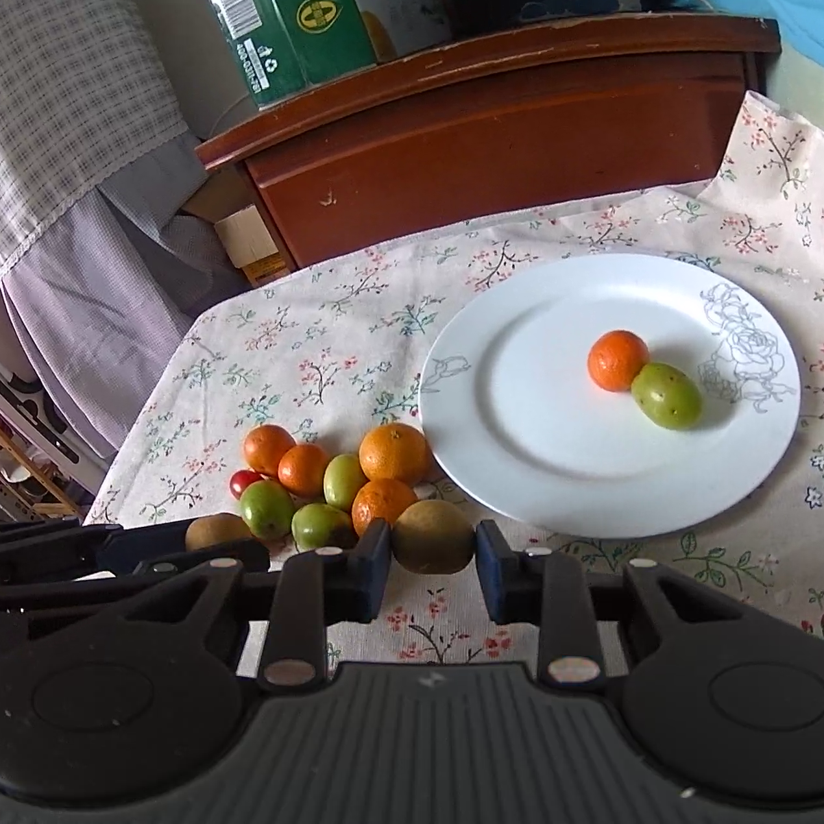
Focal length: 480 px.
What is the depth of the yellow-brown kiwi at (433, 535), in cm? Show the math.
True size ≈ 2.3 cm
Opposite edges: (433, 499), (433, 574)
Size in pixels = 574 − 499 = 75 px
Depth = focal length × true size / size in pixels = 480 × 2.3 / 75 = 14.7 cm
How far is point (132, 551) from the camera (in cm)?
16.6
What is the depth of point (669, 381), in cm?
19.7
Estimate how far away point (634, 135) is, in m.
0.31
